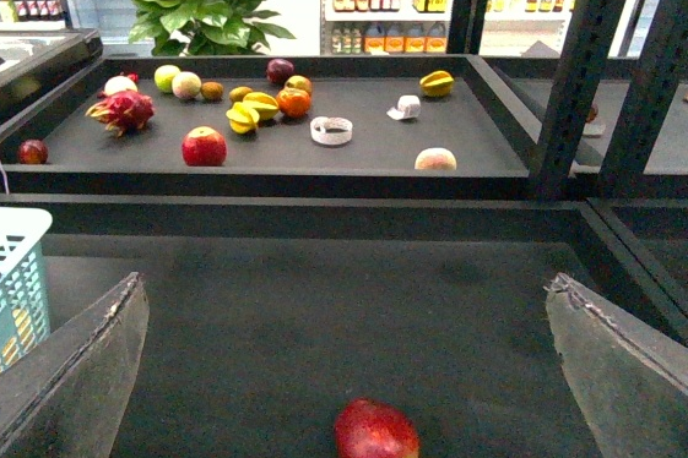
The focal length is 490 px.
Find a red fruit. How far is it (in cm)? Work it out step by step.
Pixel: (375, 434)
Endpoints: (335, 431), (415, 431)
Size in pixels = 415 - 335 = 80 px
True size ≈ 8.0 cm
Depth = focal length × true size / size in pixels = 490 × 8.0 / 80 = 49.0 cm
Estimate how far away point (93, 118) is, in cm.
128.1
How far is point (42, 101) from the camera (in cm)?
123.8
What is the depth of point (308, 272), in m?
0.76
